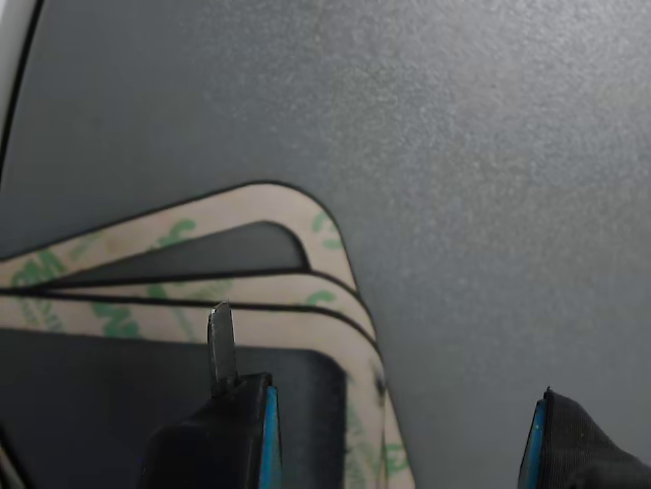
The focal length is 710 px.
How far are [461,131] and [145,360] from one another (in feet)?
0.41

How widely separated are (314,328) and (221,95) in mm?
72

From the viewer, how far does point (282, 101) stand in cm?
19.7

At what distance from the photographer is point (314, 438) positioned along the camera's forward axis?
0.759ft

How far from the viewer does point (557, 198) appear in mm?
204

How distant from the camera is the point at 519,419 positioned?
227 mm

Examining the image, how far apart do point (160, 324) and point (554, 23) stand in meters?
0.15

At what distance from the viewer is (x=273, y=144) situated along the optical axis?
20.1 centimetres

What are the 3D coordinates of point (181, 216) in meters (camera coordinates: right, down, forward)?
(-0.046, -0.013, 0.203)

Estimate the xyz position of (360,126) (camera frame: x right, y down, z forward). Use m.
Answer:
(0.007, -0.038, 0.199)

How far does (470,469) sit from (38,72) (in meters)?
0.20

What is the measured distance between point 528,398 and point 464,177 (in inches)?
3.10

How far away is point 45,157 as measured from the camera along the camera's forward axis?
203 mm

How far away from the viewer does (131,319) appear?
0.652 ft

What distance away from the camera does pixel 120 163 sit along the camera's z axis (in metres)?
0.20

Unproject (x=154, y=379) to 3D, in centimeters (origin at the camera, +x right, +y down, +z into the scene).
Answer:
(-6.1, 4.0, 22.6)

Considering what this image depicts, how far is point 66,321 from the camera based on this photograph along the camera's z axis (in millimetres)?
200

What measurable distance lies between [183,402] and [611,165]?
0.524ft
